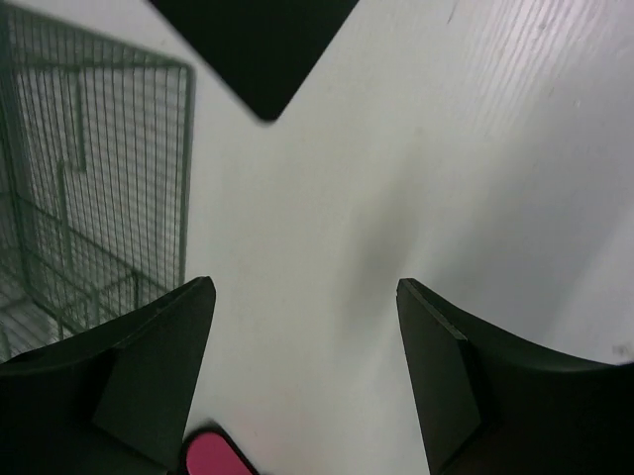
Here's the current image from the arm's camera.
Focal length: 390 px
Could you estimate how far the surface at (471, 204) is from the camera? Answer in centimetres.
~23.2 centimetres
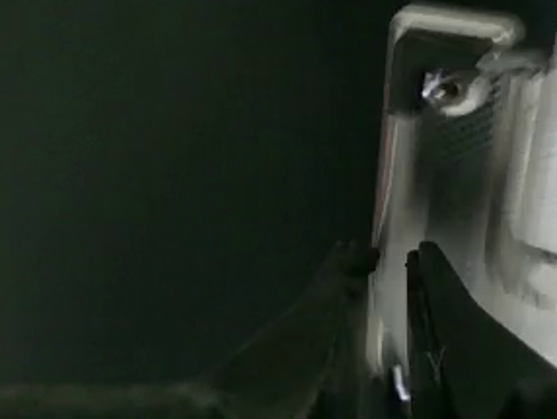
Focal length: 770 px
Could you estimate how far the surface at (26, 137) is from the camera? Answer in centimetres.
~18.2 centimetres
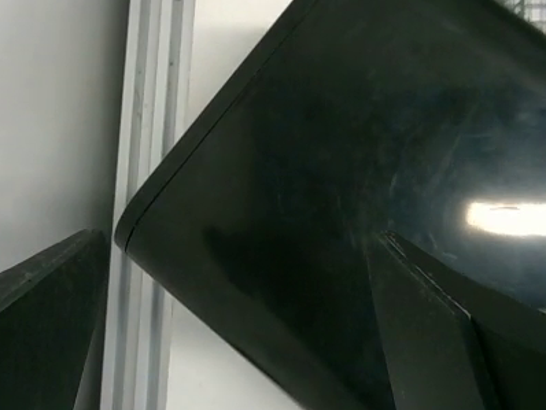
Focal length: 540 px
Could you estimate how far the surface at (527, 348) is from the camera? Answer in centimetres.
~6.8 centimetres
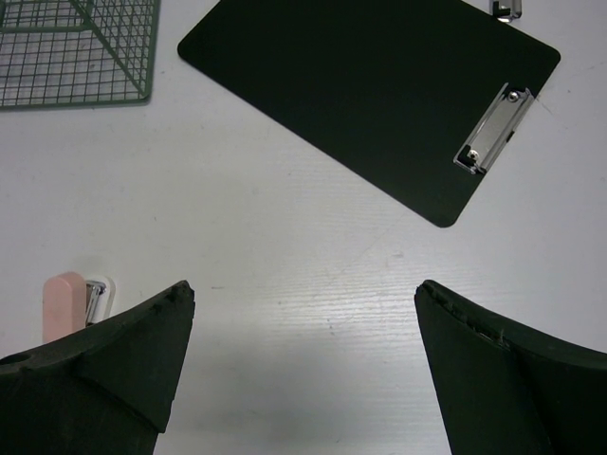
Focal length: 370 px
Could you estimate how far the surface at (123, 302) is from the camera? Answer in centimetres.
~29.5 centimetres
